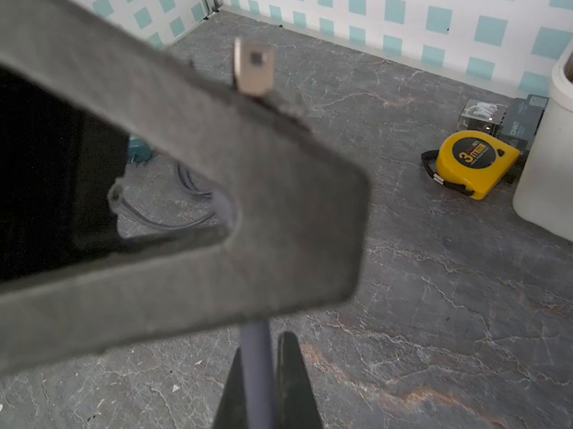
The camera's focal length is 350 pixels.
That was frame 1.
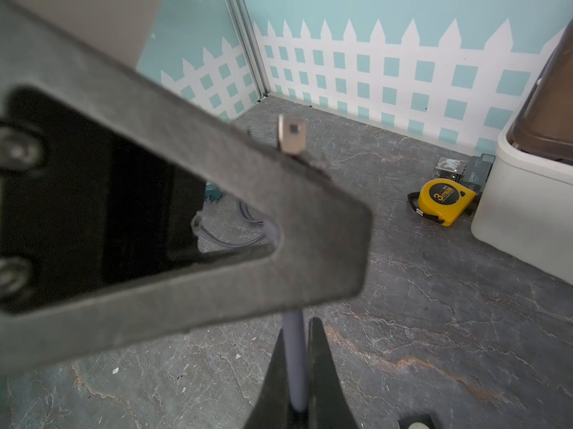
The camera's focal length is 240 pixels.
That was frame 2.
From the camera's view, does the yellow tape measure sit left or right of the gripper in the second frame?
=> right
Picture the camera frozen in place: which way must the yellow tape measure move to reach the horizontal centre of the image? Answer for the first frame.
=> left
